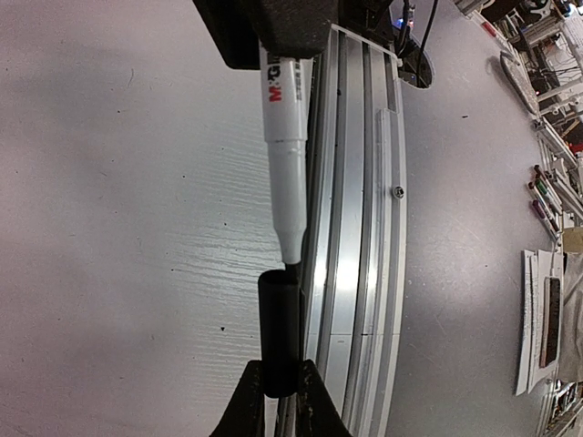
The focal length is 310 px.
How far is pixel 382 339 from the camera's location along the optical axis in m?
0.228

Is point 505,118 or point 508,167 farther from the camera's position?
point 505,118

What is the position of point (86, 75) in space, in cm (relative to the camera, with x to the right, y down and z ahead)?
(-15.0, -10.4, 18.6)

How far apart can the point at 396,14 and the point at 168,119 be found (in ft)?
1.093

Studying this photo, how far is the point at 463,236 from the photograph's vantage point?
29.5cm

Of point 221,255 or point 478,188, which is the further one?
point 478,188

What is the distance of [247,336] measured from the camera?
0.201m

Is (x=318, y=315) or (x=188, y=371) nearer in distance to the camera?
(x=188, y=371)

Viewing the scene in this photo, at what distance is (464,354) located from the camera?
0.882 ft

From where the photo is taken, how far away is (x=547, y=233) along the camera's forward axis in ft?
1.366

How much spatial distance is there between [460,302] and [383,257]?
120 mm

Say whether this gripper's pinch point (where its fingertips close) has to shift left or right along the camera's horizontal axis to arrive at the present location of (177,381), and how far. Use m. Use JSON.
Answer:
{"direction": "left", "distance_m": 0.070}

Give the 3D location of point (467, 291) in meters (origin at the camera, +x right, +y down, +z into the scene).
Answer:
(0.196, 0.084, 0.284)

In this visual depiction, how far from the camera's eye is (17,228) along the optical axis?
15.1 centimetres

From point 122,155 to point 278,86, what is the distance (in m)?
0.167

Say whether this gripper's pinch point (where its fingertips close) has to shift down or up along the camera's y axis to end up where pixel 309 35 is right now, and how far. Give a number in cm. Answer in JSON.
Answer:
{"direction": "up", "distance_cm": 8.9}

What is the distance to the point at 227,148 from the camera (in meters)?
0.222

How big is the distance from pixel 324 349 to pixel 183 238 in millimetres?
127

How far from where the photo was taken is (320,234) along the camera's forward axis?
0.228 metres

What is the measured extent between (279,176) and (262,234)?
0.154 meters

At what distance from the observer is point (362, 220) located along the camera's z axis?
243 millimetres

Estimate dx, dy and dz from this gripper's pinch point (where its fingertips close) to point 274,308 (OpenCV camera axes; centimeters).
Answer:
(-0.3, -2.7, -1.5)

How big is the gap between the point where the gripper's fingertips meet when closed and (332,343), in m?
0.132

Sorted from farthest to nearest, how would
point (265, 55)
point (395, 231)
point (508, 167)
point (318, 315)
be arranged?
point (508, 167)
point (395, 231)
point (318, 315)
point (265, 55)

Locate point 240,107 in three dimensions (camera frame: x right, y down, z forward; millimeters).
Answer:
(-34, -83, 233)

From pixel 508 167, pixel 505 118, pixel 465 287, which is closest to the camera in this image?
pixel 465 287

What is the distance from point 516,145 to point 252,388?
1.796 ft
